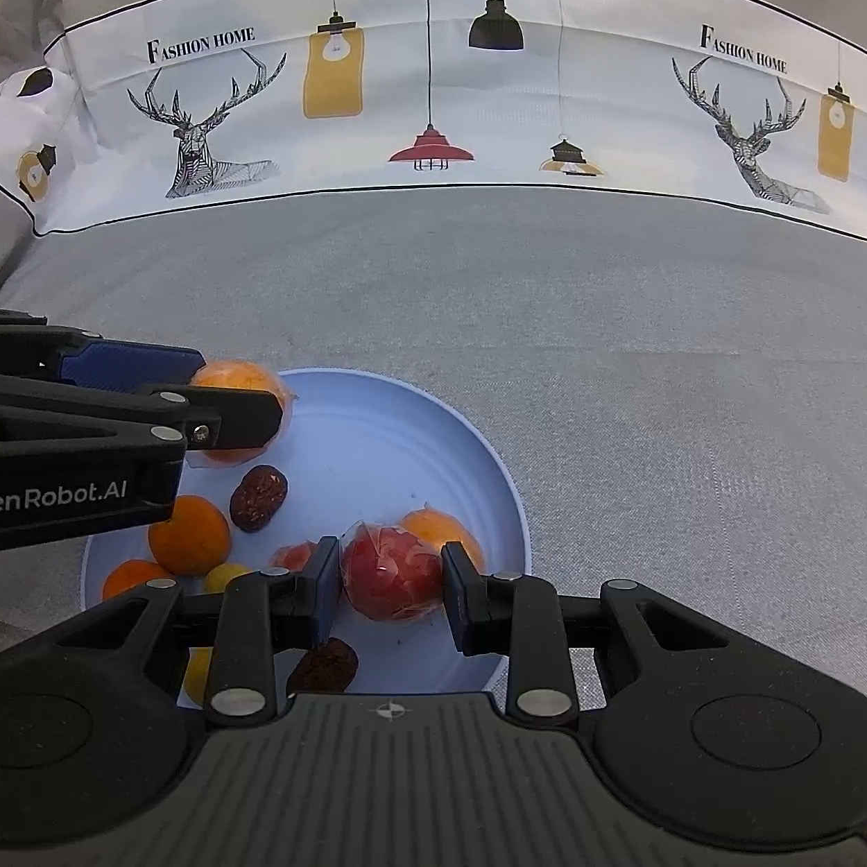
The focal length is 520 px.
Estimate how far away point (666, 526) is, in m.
0.227
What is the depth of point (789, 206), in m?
0.402
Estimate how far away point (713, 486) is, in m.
0.236
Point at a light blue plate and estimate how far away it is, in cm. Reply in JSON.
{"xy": [466, 443], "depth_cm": 24.2}
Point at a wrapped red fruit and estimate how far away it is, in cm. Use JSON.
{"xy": [389, 573], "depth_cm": 13.2}
